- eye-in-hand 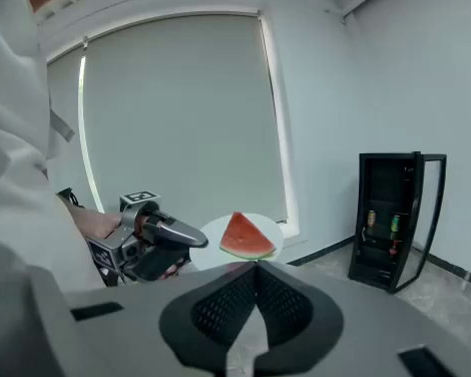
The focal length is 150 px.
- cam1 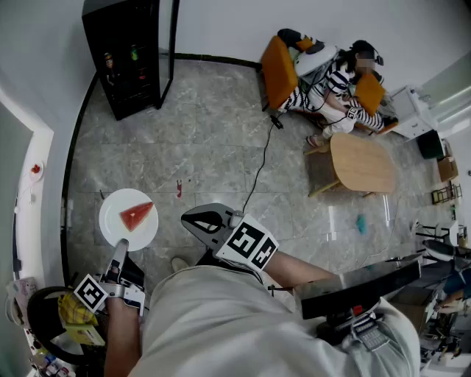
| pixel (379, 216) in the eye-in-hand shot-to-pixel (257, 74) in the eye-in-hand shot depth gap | 24.6cm |
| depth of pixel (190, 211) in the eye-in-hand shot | 122.9cm |
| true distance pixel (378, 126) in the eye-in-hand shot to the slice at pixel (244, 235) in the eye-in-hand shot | 179.1cm |
